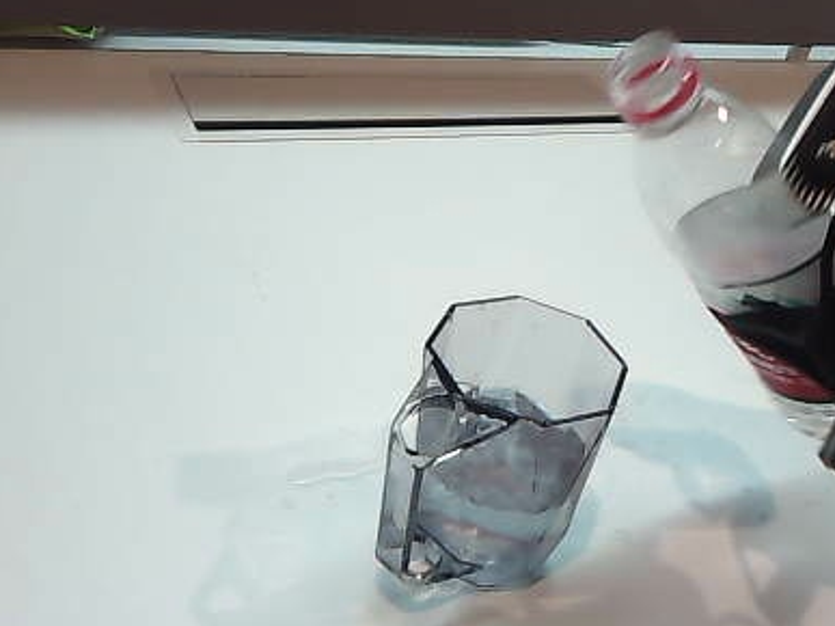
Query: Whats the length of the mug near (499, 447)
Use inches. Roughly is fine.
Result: 5
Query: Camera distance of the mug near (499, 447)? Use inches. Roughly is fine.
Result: 14
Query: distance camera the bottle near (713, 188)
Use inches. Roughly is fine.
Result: 14
